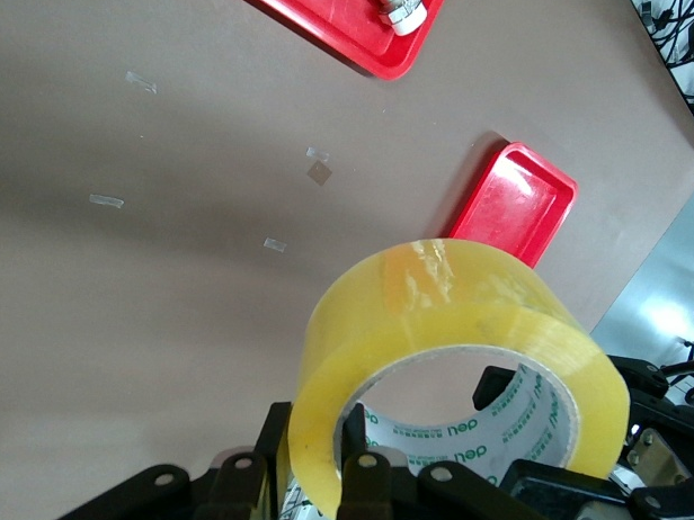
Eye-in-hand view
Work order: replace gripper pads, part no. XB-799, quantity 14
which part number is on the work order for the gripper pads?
The part number is XB-799.
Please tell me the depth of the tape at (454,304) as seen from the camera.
12.3 centimetres
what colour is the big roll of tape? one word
Yellow
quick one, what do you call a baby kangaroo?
A baby kangaroo is called a joey.
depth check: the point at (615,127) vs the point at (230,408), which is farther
the point at (615,127)
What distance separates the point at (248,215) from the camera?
55.7 centimetres
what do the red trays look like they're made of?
They look like they're made of plastic.
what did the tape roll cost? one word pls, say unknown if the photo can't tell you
Unknown
